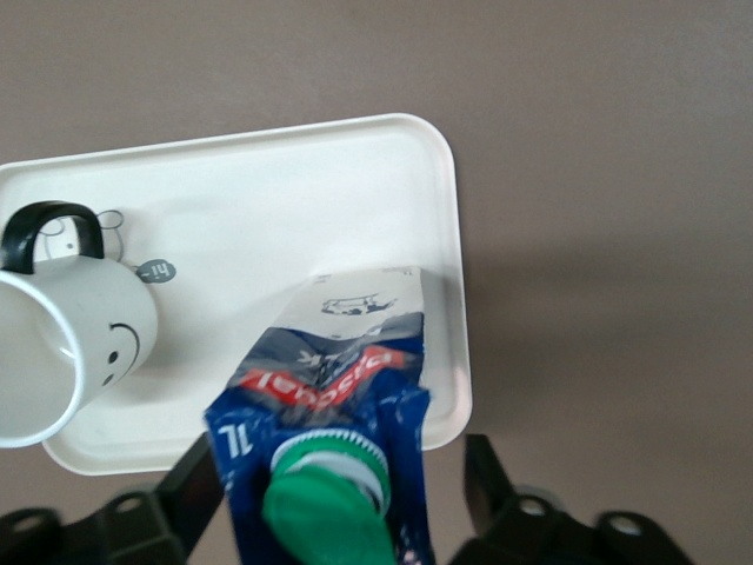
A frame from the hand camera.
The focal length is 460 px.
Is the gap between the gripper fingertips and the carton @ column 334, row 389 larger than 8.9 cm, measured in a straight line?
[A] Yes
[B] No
[B]

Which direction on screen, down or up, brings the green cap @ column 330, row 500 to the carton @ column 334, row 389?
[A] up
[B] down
[A]

